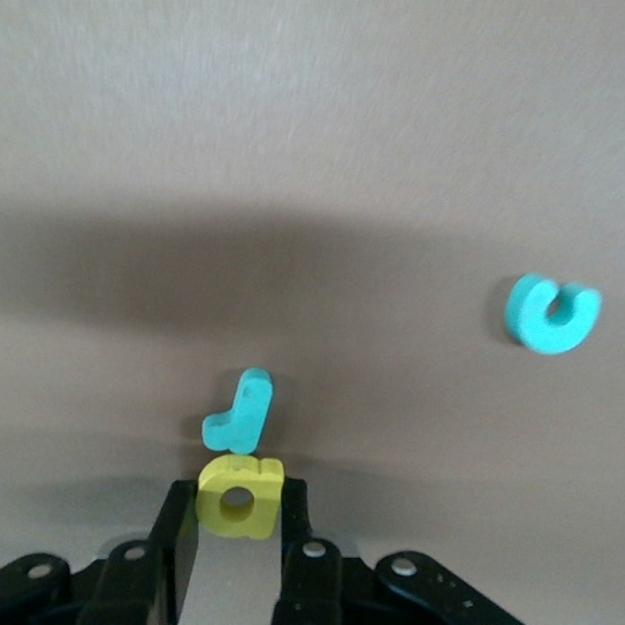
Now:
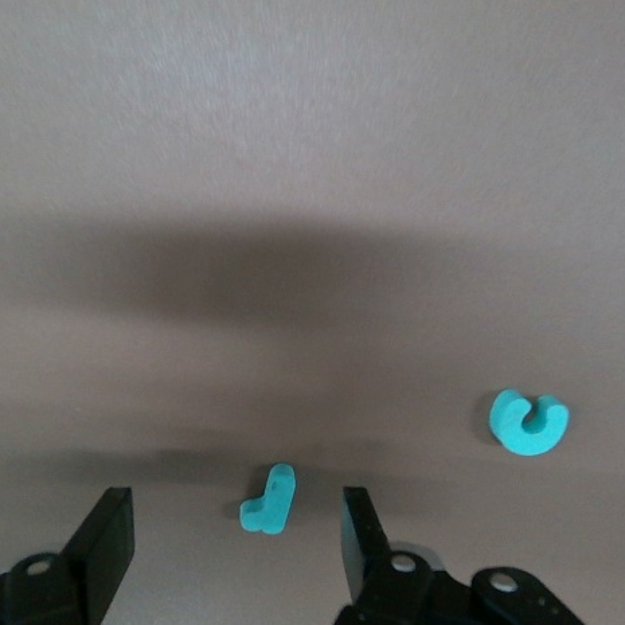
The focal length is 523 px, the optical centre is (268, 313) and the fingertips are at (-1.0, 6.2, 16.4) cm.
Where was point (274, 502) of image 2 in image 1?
[246, 414]
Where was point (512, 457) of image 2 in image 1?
[530, 359]
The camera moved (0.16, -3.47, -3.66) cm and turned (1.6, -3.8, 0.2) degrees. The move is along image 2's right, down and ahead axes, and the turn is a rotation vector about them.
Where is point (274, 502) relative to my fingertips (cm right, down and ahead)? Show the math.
Same point in image 1: (246, 414)
Lens distortion: small
Corrected for the turn = (246, 414) rotated by (-1.6, 3.8, -0.2) degrees = (281, 429)
Parallax in y = 429 - 502 = -73 px
Pixels from centre = 429 - 313 = 116 px
Depth = (focal length × move down - pixels from centre × move ahead) / parallax = (523 × (-3.47) - 116 × (-3.66)) / (-73) = (-1814.81 - (-424.56)) / (-73) = -1390.25 / (-73) = 19.0 cm
Right of the camera = (x - centre x) × depth / focal length = (274 - 268) × 19.0 / 523 = 0.2 cm
Down from the camera = (y - centre y) × depth / focal length = (502 - 313) × 19.0 / 523 = 6.9 cm
Offset = (right, down, depth) - fingertips = (0.2, 6.9, 19.0) - (-1.0, 6.2, 16.4) = (1.2, 0.7, 2.6) cm
If I closed now, would that point be between the fingertips? no
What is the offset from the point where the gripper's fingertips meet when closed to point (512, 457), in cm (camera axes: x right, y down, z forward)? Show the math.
Same point in image 1: (530, 359)
Lens distortion: small
Corrected for the turn = (530, 359) rotated by (-1.6, 3.8, -0.2) degrees = (576, 375)
Parallax in y = 375 - 457 = -82 px
Pixels from centre = 375 - 313 = 62 px
Depth = (focal length × move down - pixels from centre × move ahead) / parallax = (523 × (-3.47) - 62 × (-3.66)) / (-82) = (-1814.81 - (-226.92)) / (-82) = -1587.89 / (-82) = 19.4 cm
Right of the camera = (x - centre x) × depth / focal length = (512 - 268) × 19.4 / 523 = 9.1 cm
Down from the camera = (y - centre y) × depth / focal length = (457 - 313) × 19.4 / 523 = 5.3 cm
Offset = (right, down, depth) - fingertips = (9.1, 5.3, 19.4) - (-1.0, 6.2, 16.4) = (10.1, -0.9, 3.0) cm
If I closed now, would that point be between the fingertips? no
